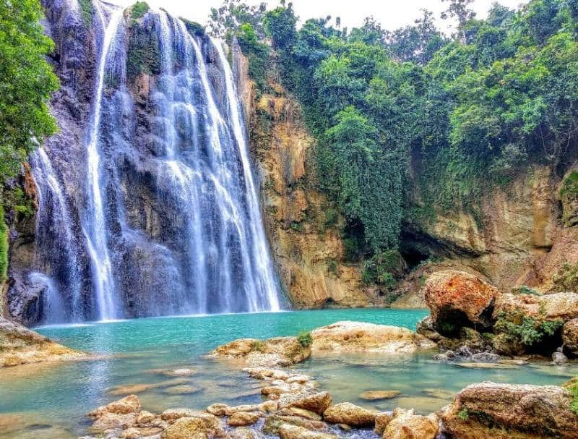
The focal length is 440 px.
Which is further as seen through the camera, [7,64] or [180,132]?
[180,132]

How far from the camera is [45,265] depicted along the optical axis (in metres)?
20.4

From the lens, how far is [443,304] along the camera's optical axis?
1154 centimetres

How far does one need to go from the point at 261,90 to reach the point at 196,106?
6.94 metres

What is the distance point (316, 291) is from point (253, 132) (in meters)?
12.8

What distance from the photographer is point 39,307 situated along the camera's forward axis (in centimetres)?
1883

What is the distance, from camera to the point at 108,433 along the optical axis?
5.36m

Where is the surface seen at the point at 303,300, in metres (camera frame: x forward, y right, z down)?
(31.00, 0.99, 5.66)

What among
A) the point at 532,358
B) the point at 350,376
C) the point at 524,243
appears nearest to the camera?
the point at 350,376

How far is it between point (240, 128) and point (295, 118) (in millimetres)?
5357

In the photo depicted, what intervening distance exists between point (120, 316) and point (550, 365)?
19.4 meters

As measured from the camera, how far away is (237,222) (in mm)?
28844

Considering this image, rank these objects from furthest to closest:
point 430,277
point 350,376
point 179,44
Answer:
point 179,44
point 430,277
point 350,376

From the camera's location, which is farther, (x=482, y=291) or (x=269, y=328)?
(x=269, y=328)

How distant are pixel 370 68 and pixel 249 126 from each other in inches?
488

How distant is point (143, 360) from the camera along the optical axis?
33.9ft

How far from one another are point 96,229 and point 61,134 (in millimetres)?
6237

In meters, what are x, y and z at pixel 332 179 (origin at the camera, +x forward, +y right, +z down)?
(34.31, 3.38, -3.08)

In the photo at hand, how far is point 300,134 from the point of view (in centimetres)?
3553

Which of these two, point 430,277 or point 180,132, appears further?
point 180,132

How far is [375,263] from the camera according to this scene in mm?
33188

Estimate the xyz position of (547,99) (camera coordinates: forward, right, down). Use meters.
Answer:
(26.14, 15.23, -7.07)

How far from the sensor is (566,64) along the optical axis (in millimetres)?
25594
